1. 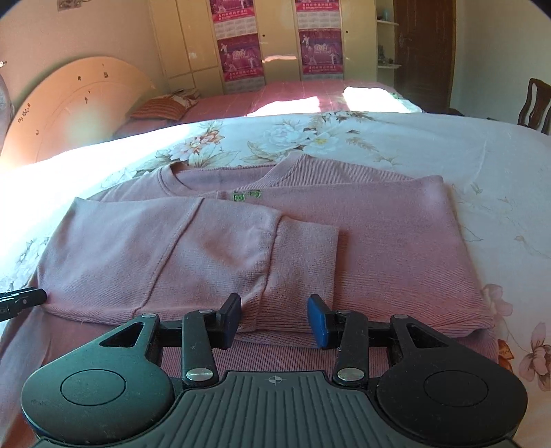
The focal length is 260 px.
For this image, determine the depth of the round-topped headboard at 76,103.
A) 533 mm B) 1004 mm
B) 1004 mm
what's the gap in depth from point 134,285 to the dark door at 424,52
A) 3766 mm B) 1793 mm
B) 1793 mm
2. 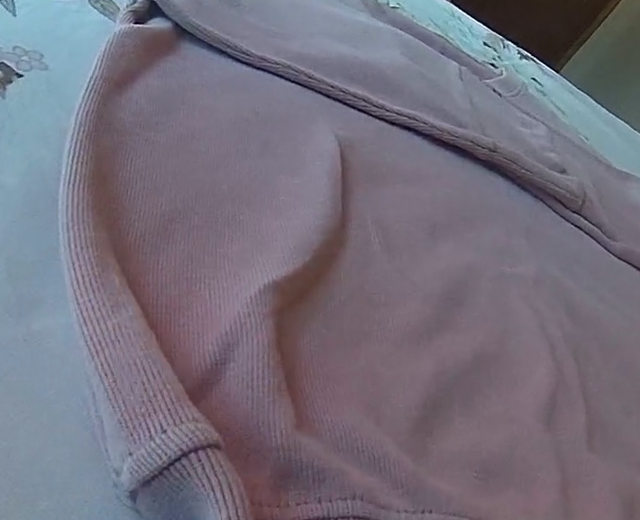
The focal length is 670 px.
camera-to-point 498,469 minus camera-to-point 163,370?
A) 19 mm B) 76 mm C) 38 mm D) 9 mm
B) 76 mm
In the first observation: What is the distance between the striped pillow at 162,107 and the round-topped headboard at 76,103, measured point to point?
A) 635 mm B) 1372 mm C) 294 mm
A) 635 mm
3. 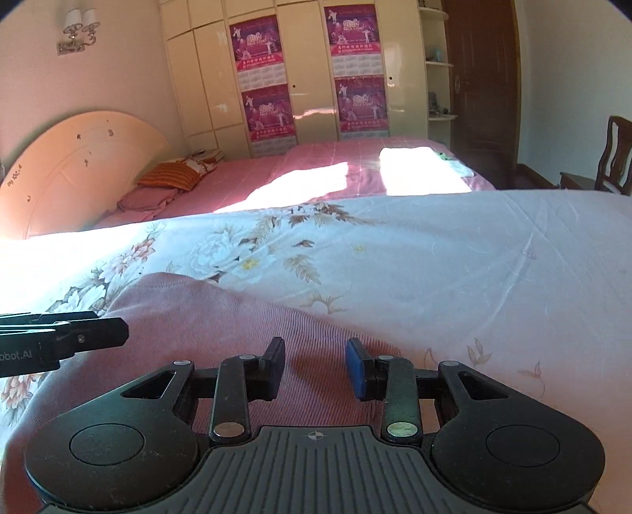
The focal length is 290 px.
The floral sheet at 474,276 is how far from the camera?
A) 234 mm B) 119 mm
A) 234 mm
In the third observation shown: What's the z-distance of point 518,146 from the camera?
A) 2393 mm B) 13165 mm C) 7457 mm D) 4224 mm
A) 2393 mm
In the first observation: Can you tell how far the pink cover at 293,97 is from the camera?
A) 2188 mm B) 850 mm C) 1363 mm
C) 1363 mm
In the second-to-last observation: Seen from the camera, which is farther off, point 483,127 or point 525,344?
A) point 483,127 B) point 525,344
A) point 483,127
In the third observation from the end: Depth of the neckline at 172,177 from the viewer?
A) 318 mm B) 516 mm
A) 318 mm
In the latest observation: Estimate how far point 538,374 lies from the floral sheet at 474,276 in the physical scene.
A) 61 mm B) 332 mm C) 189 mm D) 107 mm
D) 107 mm
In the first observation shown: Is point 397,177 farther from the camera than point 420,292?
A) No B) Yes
B) Yes
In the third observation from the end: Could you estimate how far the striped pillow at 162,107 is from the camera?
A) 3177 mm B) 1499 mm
B) 1499 mm
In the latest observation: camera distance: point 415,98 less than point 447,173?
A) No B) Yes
A) No
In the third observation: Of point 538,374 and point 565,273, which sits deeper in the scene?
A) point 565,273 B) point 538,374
A) point 565,273
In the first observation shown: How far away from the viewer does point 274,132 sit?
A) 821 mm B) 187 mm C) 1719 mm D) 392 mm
D) 392 mm
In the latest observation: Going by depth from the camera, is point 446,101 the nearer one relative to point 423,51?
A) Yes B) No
B) No
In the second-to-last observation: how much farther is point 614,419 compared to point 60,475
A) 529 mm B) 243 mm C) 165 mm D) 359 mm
C) 165 mm
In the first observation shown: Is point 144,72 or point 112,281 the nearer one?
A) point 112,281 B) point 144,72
A) point 112,281
